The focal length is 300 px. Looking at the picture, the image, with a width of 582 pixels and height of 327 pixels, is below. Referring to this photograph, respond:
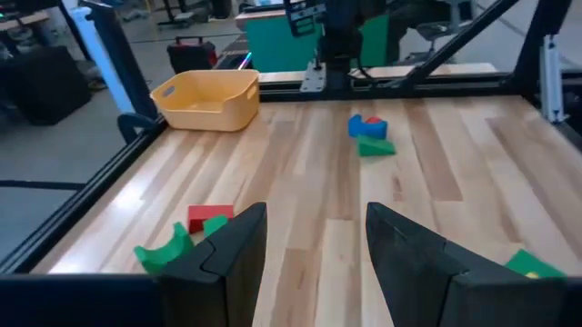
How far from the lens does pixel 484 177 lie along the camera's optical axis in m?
0.41

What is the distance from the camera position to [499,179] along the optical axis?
40.4 cm

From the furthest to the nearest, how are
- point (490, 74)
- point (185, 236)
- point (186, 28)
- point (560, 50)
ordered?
point (186, 28) > point (490, 74) > point (560, 50) > point (185, 236)

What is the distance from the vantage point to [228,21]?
4.48m

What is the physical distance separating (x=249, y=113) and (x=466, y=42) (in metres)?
0.43

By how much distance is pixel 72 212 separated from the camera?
1.408 ft

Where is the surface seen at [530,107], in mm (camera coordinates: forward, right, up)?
(542, 442, 109)

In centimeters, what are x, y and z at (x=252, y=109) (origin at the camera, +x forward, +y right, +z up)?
(60.4, -8.3, 11.6)

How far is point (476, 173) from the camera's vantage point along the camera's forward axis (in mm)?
419

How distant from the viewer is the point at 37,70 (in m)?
2.60

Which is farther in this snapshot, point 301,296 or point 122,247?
point 122,247

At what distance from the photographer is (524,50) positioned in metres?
0.54

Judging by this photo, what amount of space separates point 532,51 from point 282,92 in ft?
1.60

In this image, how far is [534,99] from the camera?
1.841 feet

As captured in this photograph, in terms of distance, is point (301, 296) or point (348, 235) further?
point (348, 235)

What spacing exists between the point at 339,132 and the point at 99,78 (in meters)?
3.81

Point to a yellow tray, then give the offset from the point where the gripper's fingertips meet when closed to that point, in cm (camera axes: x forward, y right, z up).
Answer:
(208, 98), offset (58.5, -20.9, 17.9)

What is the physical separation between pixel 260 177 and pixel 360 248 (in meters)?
0.20
